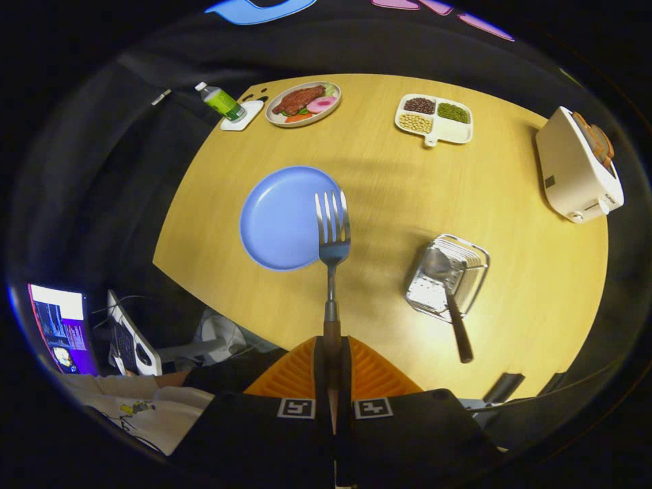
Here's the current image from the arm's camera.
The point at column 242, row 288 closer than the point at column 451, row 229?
no
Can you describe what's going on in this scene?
A gripper with orange fingers is holding a fork above a light wooden table. The table has a blue plate, a dish of food, a green-labelled bottle, a divided white tray, a metal basket with a utensil in it and a white toaster. Dark fabric surrounds the table, and a lit screen is visible at the lower left.
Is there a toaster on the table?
Yes, a white one
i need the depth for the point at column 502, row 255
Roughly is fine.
11 inches
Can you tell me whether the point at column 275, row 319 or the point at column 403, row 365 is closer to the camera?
the point at column 403, row 365
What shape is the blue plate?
Round
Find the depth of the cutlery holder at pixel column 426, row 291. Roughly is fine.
11 inches
